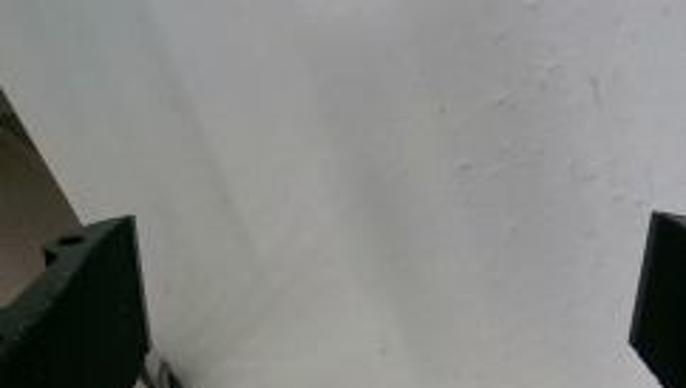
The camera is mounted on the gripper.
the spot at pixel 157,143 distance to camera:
27.2 cm
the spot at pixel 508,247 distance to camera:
30.0 cm
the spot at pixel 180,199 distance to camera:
27.8 cm
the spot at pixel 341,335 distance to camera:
30.0 cm
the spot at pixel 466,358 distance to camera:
31.0 cm
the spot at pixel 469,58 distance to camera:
27.9 cm
